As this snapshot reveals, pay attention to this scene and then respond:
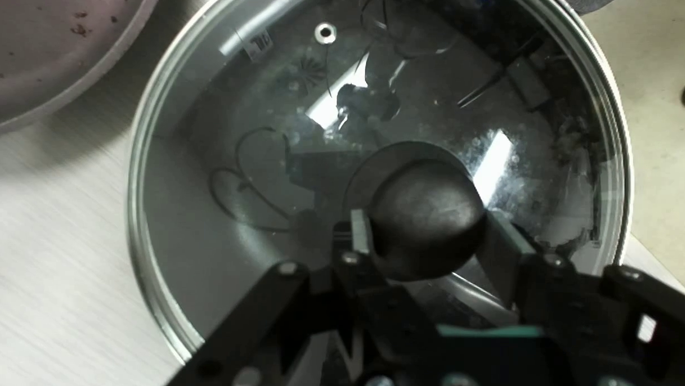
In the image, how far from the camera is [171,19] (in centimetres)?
28.3

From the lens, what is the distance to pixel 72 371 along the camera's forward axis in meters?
0.306

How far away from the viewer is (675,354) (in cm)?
10.1

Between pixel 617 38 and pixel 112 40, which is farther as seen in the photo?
pixel 617 38

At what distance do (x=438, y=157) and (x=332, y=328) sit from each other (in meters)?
0.083

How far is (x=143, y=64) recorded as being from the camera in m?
0.283

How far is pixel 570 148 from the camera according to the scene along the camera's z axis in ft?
0.699

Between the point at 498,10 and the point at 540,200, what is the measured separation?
0.100 m

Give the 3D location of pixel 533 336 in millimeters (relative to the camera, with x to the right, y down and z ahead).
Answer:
(45, 34, 97)

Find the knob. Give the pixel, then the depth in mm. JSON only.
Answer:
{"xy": [420, 207], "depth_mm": 154}

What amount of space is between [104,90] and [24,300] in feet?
0.525

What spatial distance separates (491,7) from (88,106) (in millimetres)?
261

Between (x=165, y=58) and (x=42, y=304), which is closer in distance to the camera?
(x=165, y=58)

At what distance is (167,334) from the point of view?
0.190 m

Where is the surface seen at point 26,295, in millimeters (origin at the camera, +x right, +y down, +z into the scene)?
(-223, 72, 295)

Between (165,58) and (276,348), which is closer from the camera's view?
(276,348)

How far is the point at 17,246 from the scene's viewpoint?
0.950 ft

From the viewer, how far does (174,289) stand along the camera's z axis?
199mm
